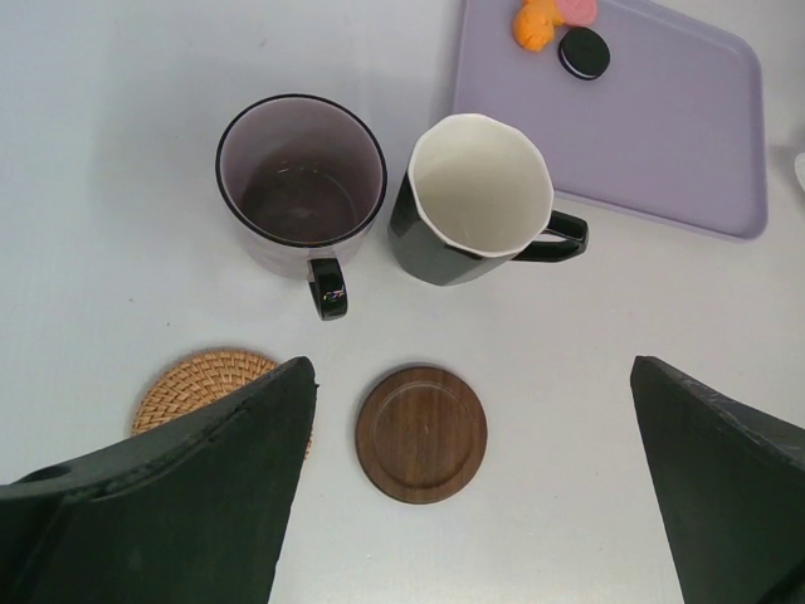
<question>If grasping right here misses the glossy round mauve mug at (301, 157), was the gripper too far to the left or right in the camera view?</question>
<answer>right</answer>
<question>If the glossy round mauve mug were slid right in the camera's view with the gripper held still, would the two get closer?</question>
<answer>yes</answer>
